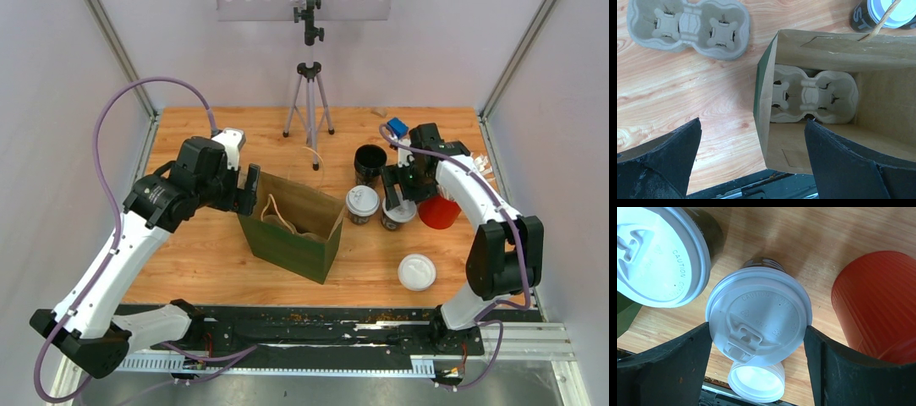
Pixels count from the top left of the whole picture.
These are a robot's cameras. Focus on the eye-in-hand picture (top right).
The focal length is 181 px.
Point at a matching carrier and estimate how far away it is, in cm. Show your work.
Location: (687, 25)
Opposite edges: (628, 30), (749, 30)
Apparent size = 749 − 628 = 121 px
True size ≈ 21.3 cm
Distance = focal length × true size / apparent size = 181 × 21.3 / 121 = 31.9 cm
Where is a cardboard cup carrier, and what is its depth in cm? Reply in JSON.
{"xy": [812, 98], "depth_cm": 36.6}
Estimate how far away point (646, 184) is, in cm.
7.2
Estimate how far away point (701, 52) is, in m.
0.323
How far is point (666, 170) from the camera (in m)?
0.089
